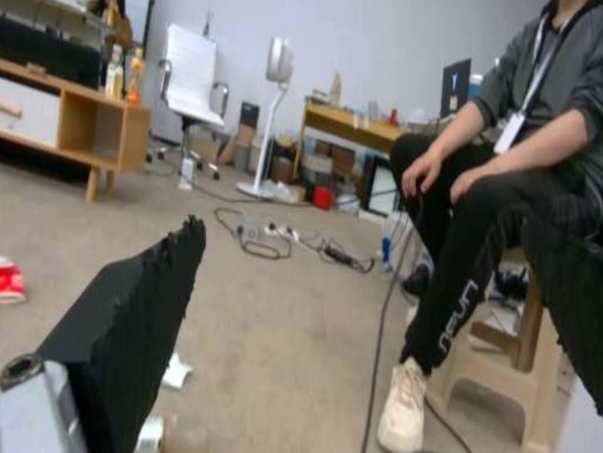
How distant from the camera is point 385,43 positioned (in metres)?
4.927

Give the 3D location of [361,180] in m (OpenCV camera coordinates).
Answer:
(0.722, -0.410, 4.652)

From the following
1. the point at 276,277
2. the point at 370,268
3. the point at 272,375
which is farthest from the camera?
the point at 370,268

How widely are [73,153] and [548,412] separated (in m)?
2.158

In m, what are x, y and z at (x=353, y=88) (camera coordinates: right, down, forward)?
(0.674, -1.326, 5.023)

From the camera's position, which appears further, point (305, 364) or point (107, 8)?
point (107, 8)

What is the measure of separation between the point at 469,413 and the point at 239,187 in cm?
252.6

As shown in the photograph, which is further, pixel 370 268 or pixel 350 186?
pixel 350 186

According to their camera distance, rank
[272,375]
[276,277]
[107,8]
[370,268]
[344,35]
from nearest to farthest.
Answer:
[272,375] < [276,277] < [370,268] < [107,8] < [344,35]

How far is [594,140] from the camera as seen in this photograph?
102.5cm

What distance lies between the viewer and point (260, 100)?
5.058m

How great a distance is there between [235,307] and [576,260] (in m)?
1.368

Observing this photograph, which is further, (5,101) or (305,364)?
(5,101)

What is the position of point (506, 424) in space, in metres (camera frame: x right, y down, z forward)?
(0.645, 0.466, 1.168)

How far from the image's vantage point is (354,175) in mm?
4806

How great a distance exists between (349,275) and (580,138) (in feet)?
4.281

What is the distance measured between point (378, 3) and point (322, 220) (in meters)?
2.693

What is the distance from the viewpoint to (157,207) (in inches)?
89.15

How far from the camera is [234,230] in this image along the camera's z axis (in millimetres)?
2299

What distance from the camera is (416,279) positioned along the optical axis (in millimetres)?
2141

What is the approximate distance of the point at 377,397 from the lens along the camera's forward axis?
112.9 cm

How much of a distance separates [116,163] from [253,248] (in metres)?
0.741

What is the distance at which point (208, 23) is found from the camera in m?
4.932
